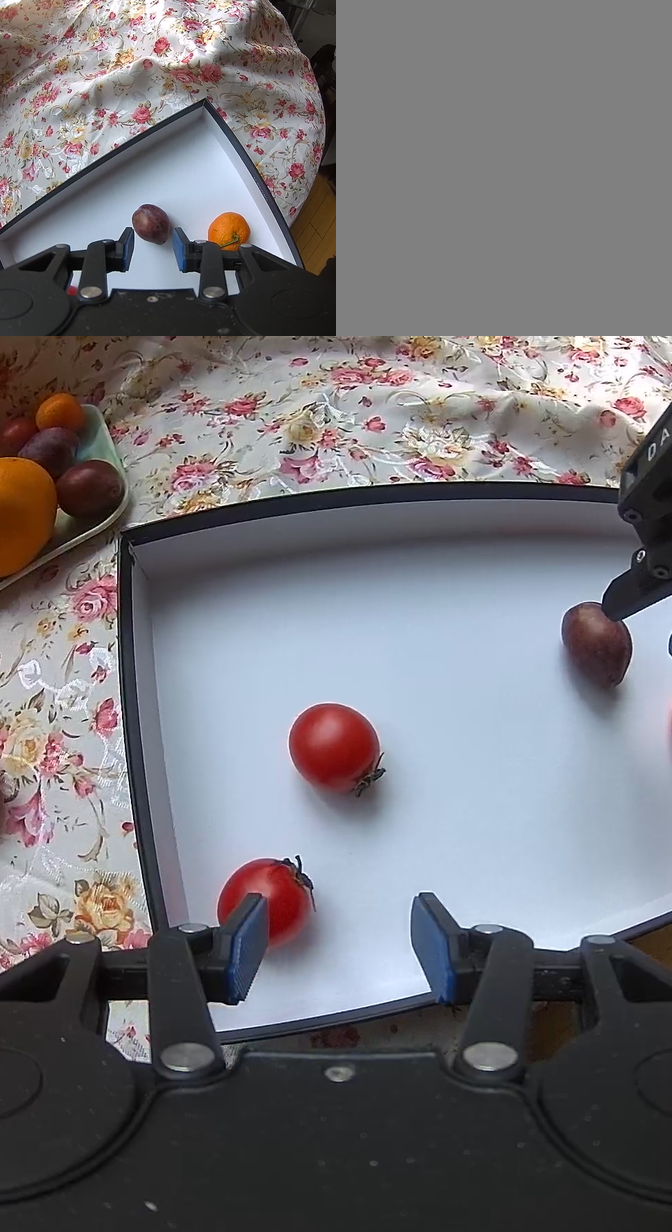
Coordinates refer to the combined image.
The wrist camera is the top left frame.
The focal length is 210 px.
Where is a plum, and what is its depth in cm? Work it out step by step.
Pixel: (151, 228)
Opposite edges: (135, 211), (169, 237)
Span in the image = sqrt((169 - 135)^2 + (237 - 211)^2) = 43 px
Physical span ≈ 4.3 cm
Depth = focal length * physical span / span in the image = 210 * 4.3 / 43 = 21.0 cm
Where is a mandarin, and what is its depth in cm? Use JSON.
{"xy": [229, 230], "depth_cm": 18.2}
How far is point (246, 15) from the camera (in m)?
0.185
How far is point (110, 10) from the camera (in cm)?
24.7
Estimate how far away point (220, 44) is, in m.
0.179
